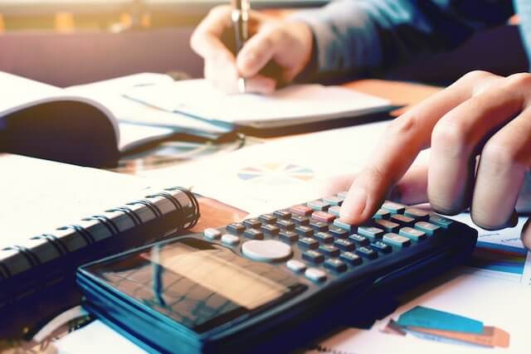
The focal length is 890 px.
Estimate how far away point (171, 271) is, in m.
0.287
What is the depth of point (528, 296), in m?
0.296
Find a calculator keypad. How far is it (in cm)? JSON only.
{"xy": [328, 235], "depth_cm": 30.8}
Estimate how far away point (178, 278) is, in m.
0.283
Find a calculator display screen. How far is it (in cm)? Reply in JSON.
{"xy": [197, 283], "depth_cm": 28.2}
